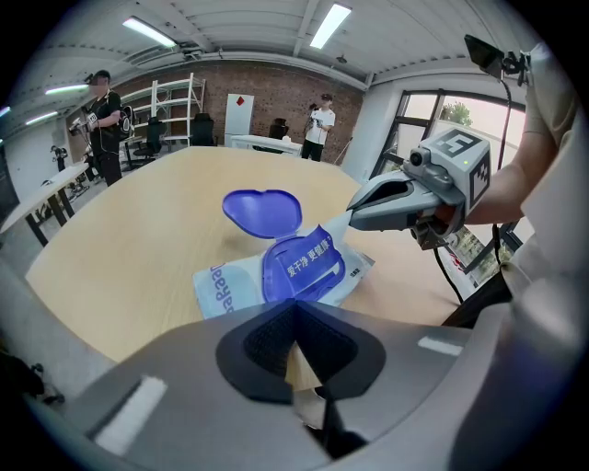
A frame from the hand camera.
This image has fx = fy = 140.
delta depth point (212, 190) vs point (179, 288)? (in cm) Reply in plain English. -> Behind point (179, 288), at a greater camera distance, sits point (212, 190), by 19.3 cm.
How far away from the viewer does point (382, 170) sit? (in cm) Reply in plain English. -> Along the camera's viewing axis, point (382, 170) is 305.2 cm out.
Is point (406, 292) further away from the camera than point (317, 220)? -> No.
distance camera point (279, 162)
(in cm) Reply in plain English. -> From the viewpoint of this photo, point (279, 162) is 68.7 cm away.
distance camera point (241, 126)
(in cm) Reply in plain English. -> The distance between the lens and point (241, 126) is 260.8 cm.
How long would a straight line from point (317, 220) to point (406, 292) be? (in cm) Reply in plain English. -> Going straight from point (317, 220) to point (406, 292) covers 25.9 cm.
